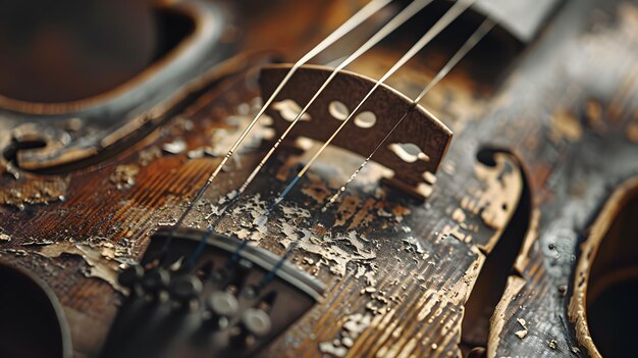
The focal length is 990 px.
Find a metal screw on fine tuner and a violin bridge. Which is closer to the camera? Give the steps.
Metal screw on fine tuner: pixel (253, 326), depth ≈ 18.1 cm
Violin bridge: pixel (364, 126), depth ≈ 21.9 cm
Depths: 18.1 < 21.9
Closer to the camera: metal screw on fine tuner
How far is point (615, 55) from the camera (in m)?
0.285
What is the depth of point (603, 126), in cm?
26.8
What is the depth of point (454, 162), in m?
0.238
